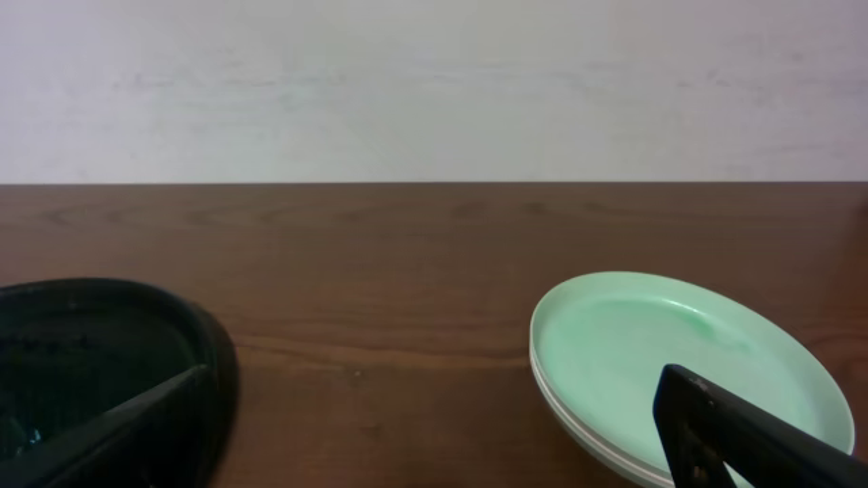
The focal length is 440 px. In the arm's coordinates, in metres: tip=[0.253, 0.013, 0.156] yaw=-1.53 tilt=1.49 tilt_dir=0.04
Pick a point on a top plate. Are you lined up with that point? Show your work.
Top plate: pixel (663, 354)
Spot straight below the gripper: below the picture
Offset right in the picture ≈ 0.161 m
Offset up in the picture ≈ 0.175 m
Picture right, in the arm's axes = (cos(yaw), sin(yaw)) = (cos(-1.53), sin(-1.53)) = (0.041, -0.999)
Picture up, in the arm's axes = (-sin(yaw), cos(yaw)) = (0.999, 0.041)
Move = offset right · picture right + offset up · picture up = 0.161 · (0.041, -0.999) + 0.175 · (0.999, 0.041) = (0.181, -0.154) m
New position = tip + move = (0.253, 0.013) + (0.181, -0.154) = (0.434, -0.141) m
Length of the move = √(0.181² + (-0.154)²) = 0.238 m
Lined up (within 0.02 m)? 0.238 ≥ 0.02, so no
